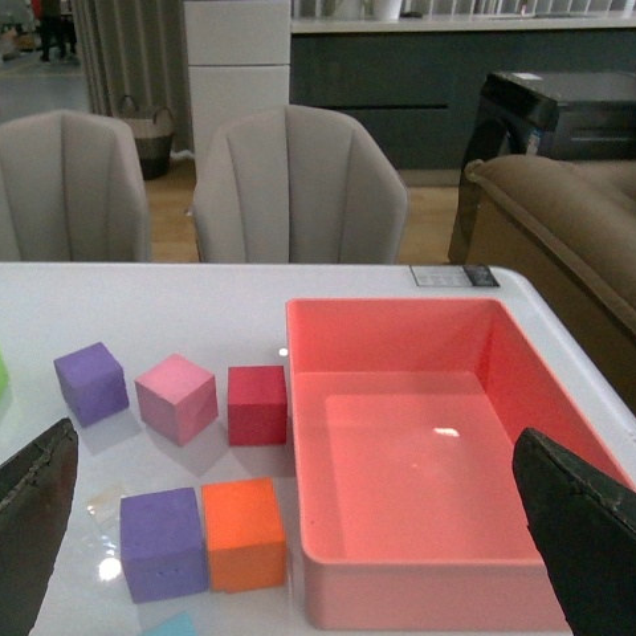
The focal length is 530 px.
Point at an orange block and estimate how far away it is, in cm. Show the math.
Position in the image: (244, 529)
Edges: (239, 482), (251, 588)
Span in the image = √((251 - 239)² + (588 - 482)²) = 107 px
Real span ≈ 8.4 cm
Distance = focal length × real span / span in the image = 530 × 8.4 / 107 = 41.6 cm
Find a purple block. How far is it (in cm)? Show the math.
Position in the image: (162, 542)
Edges: (152, 492), (170, 598)
Span in the image = √((170 - 152)² + (598 - 492)²) = 108 px
Real span ≈ 8.4 cm
Distance = focal length × real span / span in the image = 530 × 8.4 / 108 = 41.2 cm
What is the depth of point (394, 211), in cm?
104.1
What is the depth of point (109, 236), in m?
1.142
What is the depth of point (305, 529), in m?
0.363
